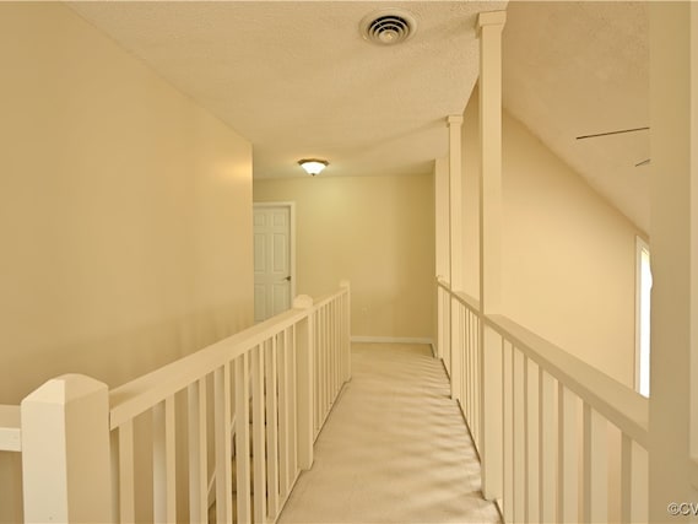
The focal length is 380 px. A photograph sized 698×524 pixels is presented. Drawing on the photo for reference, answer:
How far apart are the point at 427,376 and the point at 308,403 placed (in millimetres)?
1957

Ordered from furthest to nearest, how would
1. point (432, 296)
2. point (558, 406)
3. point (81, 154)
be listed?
point (432, 296) → point (81, 154) → point (558, 406)

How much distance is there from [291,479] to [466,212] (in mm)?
3600

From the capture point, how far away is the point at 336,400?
3.15m

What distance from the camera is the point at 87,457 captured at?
0.63 m

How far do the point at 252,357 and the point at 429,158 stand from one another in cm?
358

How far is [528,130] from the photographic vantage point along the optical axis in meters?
4.44

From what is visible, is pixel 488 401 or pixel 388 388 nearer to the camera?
pixel 488 401

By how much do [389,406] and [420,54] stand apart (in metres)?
2.47

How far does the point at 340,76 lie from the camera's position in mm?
2290

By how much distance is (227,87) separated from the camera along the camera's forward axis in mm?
2419

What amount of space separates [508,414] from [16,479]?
1.84 m

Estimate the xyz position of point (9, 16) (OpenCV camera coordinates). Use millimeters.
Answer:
(-1216, -879, 1370)

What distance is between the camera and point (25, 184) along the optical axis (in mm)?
1425

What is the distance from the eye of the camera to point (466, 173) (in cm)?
464

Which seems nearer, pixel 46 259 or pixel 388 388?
pixel 46 259

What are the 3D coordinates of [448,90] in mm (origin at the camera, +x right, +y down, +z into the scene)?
(665, -1146, 2525)

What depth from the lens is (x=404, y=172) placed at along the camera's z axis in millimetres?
5165

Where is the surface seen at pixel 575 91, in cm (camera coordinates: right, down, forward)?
(174, -131, 290)

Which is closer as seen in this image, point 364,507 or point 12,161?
point 12,161

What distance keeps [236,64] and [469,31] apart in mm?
1246

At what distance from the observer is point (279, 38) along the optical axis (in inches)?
73.4

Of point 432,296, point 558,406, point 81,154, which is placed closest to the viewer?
point 558,406
